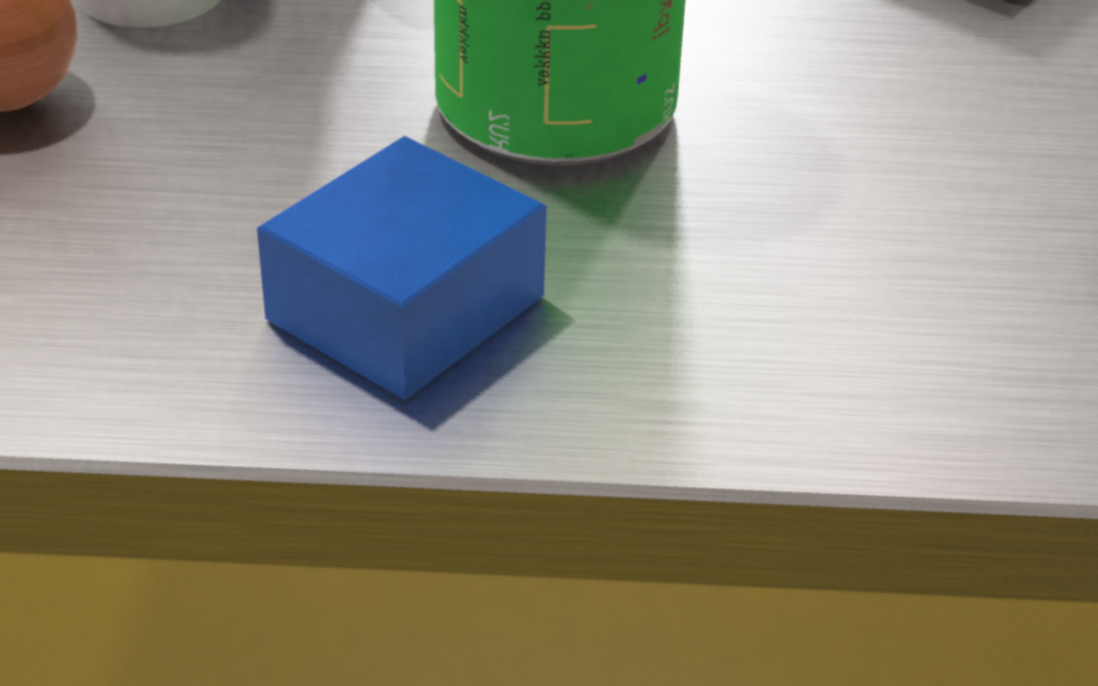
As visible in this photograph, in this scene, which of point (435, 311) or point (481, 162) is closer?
point (435, 311)

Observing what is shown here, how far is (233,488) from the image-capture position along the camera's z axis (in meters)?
0.403

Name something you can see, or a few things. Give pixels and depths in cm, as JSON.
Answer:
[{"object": "block", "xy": [403, 264], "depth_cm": 41.2}]

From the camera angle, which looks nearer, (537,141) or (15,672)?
(537,141)

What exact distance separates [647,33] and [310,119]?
97 mm

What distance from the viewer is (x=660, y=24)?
47.3 centimetres

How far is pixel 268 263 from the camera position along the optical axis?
0.426 m

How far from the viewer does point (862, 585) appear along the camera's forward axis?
0.415 m

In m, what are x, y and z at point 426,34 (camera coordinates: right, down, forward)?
(-0.035, -0.089, 0.541)

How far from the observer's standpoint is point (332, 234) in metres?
0.420

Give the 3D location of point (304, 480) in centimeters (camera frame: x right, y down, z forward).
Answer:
(-5.2, 2.9, 40.2)

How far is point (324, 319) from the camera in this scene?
423 mm

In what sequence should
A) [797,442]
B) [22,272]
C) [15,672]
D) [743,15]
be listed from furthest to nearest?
[15,672] → [743,15] → [22,272] → [797,442]

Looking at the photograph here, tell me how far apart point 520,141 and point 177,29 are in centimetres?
12.0

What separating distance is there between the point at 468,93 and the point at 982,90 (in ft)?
0.485

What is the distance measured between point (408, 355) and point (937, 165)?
16.5 centimetres

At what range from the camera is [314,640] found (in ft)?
4.769

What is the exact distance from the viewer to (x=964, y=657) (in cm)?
145.7
